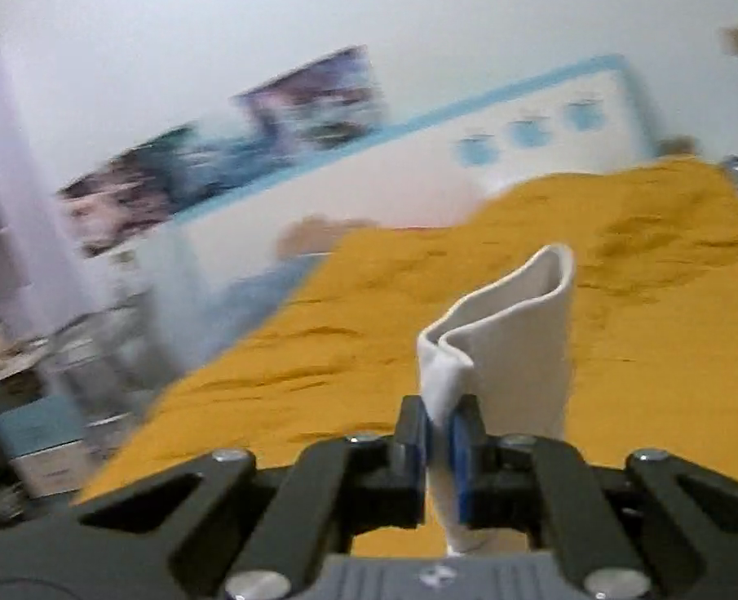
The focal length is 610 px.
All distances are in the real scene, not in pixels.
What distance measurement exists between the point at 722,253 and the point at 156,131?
177.1 centimetres

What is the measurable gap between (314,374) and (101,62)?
142.6cm

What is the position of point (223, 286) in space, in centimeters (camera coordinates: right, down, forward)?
(-49.7, -4.4, 204.8)

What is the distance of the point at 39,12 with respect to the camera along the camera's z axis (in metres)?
1.892

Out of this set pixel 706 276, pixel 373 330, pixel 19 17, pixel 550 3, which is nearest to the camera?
pixel 706 276

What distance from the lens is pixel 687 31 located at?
1.530 metres

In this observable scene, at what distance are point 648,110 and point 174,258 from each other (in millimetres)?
1650

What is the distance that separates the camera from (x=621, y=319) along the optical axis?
1025mm

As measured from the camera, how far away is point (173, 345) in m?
2.172

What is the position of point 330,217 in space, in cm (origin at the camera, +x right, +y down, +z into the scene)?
(-12.1, -25.5, 190.2)

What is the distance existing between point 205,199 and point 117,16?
739 mm

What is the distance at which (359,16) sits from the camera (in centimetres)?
173.1

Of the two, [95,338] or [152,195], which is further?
[152,195]

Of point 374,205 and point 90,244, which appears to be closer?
point 374,205

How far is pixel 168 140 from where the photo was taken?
1.981 metres

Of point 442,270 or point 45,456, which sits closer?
point 442,270

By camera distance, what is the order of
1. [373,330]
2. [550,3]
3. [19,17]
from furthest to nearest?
[19,17], [550,3], [373,330]

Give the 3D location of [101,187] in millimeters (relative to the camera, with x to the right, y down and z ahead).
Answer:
(-995, -399, 2091)

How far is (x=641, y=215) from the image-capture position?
1.260 m

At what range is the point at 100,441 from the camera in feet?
6.201

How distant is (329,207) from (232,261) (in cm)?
38.8

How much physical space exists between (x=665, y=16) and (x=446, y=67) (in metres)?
0.690

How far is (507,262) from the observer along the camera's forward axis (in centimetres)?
133.2
